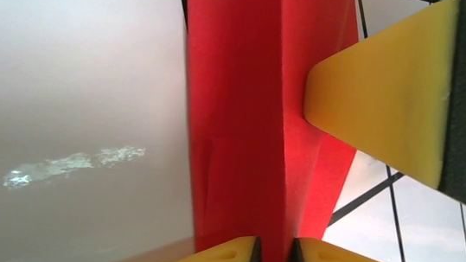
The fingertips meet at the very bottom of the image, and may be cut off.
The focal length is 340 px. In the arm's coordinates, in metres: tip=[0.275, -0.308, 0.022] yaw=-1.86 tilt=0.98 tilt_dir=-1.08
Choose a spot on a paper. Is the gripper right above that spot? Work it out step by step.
Paper: pixel (239, 92)
Going straight down, the gripper lands at: (277, 252)
Gap right in the image ~ -0.010 m
Gap up in the image ~ 0.045 m
Image right, in the arm's axes = (cos(yaw), sin(yaw)) = (cos(-1.86), sin(-1.86)) = (-0.285, -0.958)
Image up, in the arm's axes = (-sin(yaw), cos(yaw)) = (0.958, -0.285)
Move = gap right * image right + gap up * image up = -0.010 * (-0.285, -0.958) + 0.045 * (0.958, -0.285) = (0.046, -0.003) m
Goal = tip + move = (0.275, -0.308) + (0.046, -0.003) = (0.321, -0.311) m
Distance to move = sqrt(0.046**2 + (-0.003)**2) = 0.046 m
Lined up (within 0.02 m)? 0.046 >= 0.02, so no
